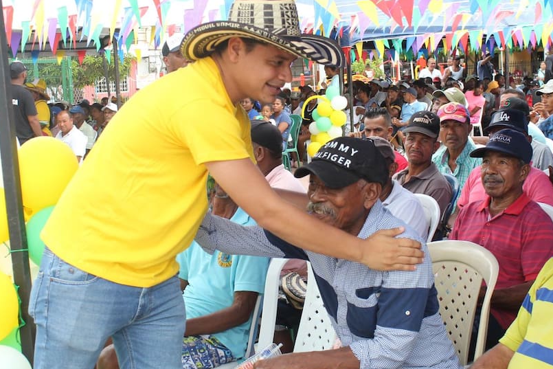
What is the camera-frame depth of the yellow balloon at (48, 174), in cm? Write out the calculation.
Edge pixels: (37, 137), (37, 211)
Real span parallel to the image plane ≈ 27.2 cm
Span in the image = 211 − 137 = 74 px
Focal length ≈ 740 px
Distance from the camera = focal length × real span ÷ span in the image = 740 × 27.2 ÷ 74 = 272.0 cm
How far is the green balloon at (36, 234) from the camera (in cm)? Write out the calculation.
Edge pixels: (50, 206), (37, 265)
Real span parallel to the image plane ≈ 22.3 cm
Span in the image = √((50 − 37)² + (265 − 206)²) = 60 px
Distance from the camera = focal length × real span ÷ span in the image = 740 × 22.3 ÷ 60 = 275.0 cm
